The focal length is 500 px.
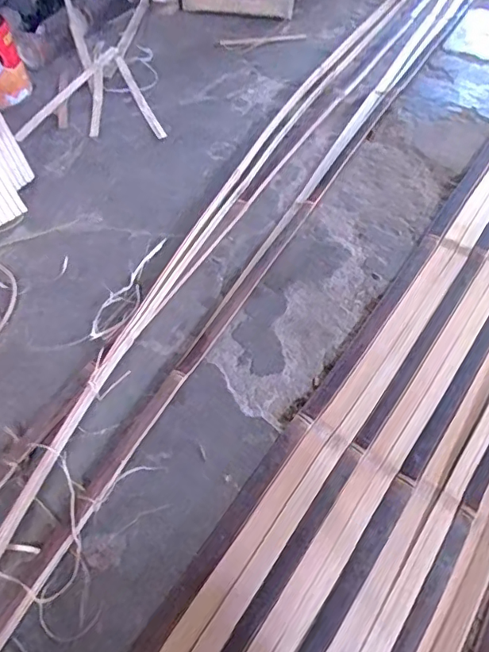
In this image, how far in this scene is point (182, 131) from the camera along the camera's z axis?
3.545ft

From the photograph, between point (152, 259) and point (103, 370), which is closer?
point (103, 370)

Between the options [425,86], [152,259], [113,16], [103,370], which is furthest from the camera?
[113,16]

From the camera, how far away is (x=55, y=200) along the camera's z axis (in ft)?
3.197

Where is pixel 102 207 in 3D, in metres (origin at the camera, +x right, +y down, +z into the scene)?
(-0.269, -0.224, 0.954)

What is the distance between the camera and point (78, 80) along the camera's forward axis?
1183 millimetres

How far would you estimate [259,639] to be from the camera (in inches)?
20.76

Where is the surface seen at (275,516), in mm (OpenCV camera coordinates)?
(37, 229, 605)

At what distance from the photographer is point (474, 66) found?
3.906 ft

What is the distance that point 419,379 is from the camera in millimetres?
701

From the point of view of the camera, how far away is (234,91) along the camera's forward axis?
1.172 meters

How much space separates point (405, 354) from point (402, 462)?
165 millimetres

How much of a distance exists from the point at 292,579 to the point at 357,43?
1.199 meters

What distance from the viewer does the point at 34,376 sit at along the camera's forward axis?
2.400ft

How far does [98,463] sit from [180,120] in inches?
30.41

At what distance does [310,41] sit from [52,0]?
690 mm

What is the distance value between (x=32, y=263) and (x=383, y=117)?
2.528ft

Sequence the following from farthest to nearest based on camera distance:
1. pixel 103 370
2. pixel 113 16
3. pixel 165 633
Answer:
pixel 113 16 > pixel 103 370 > pixel 165 633

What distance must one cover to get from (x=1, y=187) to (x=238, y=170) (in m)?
0.438

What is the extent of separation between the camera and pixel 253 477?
636 millimetres

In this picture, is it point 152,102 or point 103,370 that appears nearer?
point 103,370

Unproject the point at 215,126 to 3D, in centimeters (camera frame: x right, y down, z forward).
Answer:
(-6.3, -43.5, 109.9)

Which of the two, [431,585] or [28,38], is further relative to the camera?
[28,38]
